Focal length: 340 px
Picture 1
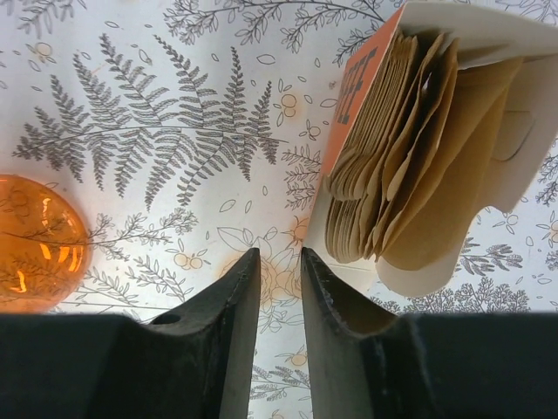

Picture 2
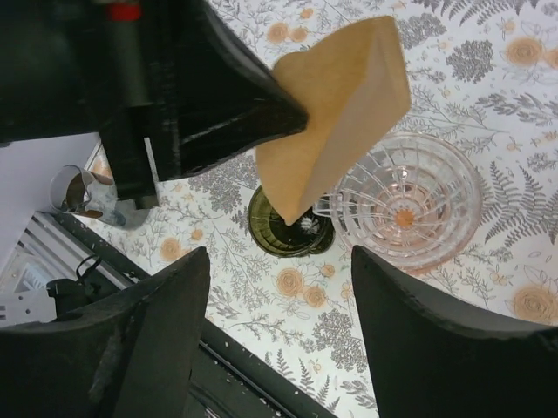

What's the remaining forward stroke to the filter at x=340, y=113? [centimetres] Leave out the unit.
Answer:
6.4
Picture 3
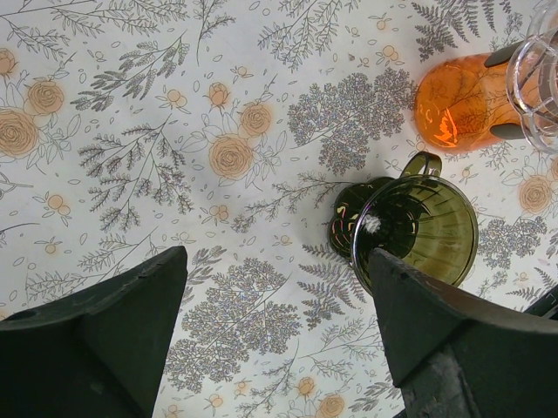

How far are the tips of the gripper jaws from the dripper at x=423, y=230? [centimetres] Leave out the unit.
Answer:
21.0
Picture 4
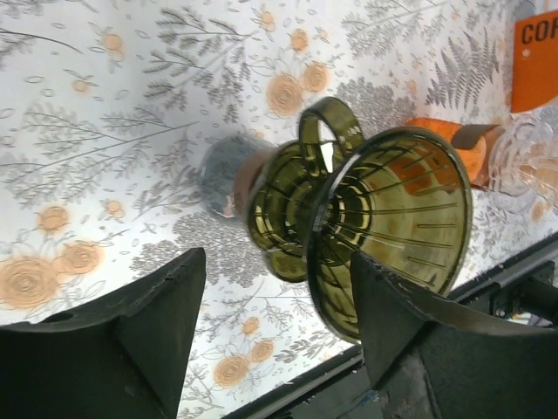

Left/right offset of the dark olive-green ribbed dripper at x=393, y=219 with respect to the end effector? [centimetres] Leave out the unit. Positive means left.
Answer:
-7.4
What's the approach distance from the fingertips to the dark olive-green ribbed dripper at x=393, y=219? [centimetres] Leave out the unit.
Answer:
5.7
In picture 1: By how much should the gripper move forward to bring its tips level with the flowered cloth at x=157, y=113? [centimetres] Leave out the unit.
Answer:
9.5
